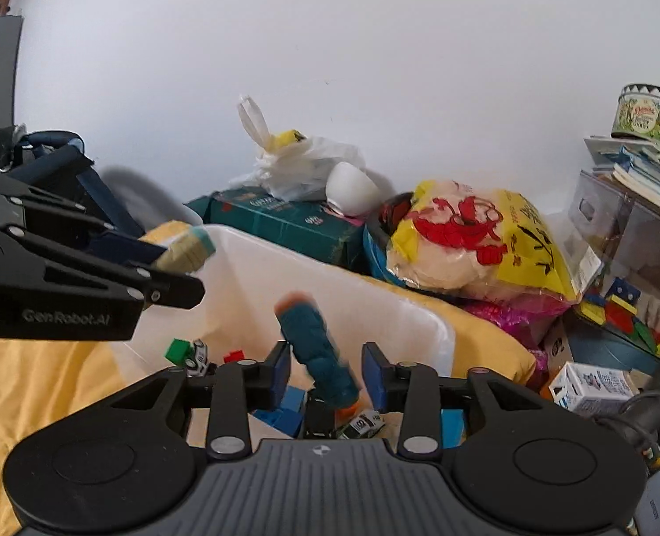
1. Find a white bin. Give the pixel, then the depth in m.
330,271, 0.29 meters
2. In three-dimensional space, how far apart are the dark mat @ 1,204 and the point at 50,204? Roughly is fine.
I don't see any dark mat in this image.
